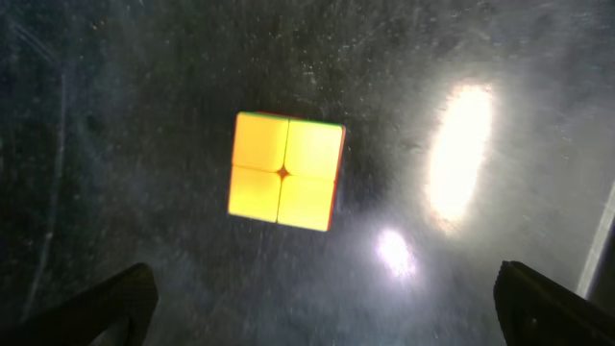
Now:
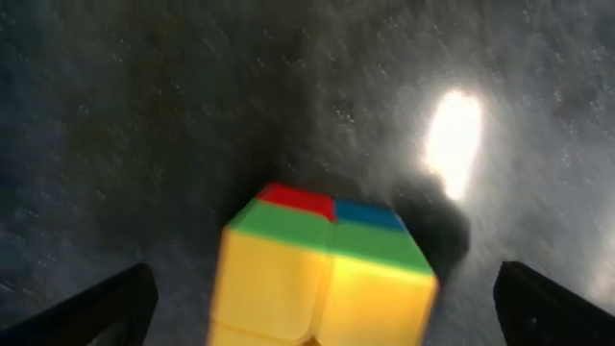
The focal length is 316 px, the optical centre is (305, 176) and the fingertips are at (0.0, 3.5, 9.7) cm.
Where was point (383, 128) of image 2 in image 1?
[332, 71]
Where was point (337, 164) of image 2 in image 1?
[304, 95]
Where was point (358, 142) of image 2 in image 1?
[317, 81]
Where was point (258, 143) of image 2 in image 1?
[255, 86]
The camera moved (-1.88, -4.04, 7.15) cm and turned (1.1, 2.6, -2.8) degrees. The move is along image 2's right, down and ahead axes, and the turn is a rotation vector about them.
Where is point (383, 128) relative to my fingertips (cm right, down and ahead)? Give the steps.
In image 1: (332, 71)
Lens distortion: small
Without the rotation = (332, 71) rotated by (-1.1, -2.6, 2.8) degrees = (322, 79)
Parallax in x = 322 - 383 = -61 px
Pixels from centre = 322 - 305 = 17 px
Depth = (focal length * move right - pixels from centre * move ahead) / parallax = (316 * (-1.88) - 17 * 7.15) / (-61) = (-594.08 - 121.55) / (-61) = -715.63 / (-61) = 11.7 cm
Right of the camera = (x - centre x) * depth / focal length = (383 - 305) * 11.7 / 316 = 2.9 cm
Down from the camera = (y - centre y) * depth / focal length = (128 - 176) * 11.7 / 316 = -1.8 cm
Offset = (right, down, depth) - fingertips = (2.9, -1.8, 11.7) - (0.0, 3.5, 9.7) = (2.9, -5.3, 2.0) cm
Between the fingers? no
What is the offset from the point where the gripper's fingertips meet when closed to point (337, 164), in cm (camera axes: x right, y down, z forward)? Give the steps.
In image 1: (304, 95)
Lens distortion: small
Without the rotation = (304, 95) rotated by (-1.1, -2.6, 2.8) degrees = (293, 101)
Parallax in y = 101 - 164 = -63 px
Pixels from centre = 101 - 176 = -75 px
Depth = (focal length * move down - pixels from centre * move ahead) / parallax = (316 * (-4.04) - (-75) * 7.15) / (-63) = (-1276.64 - (-536.25)) / (-63) = -740.39 / (-63) = 11.8 cm
Right of the camera = (x - centre x) * depth / focal length = (337 - 305) * 11.8 / 316 = 1.2 cm
Down from the camera = (y - centre y) * depth / focal length = (164 - 176) * 11.8 / 316 = -0.4 cm
Offset = (right, down, depth) - fingertips = (1.2, -0.4, 11.8) - (0.0, 3.5, 9.7) = (1.2, -3.9, 2.1) cm
Between the fingers? no
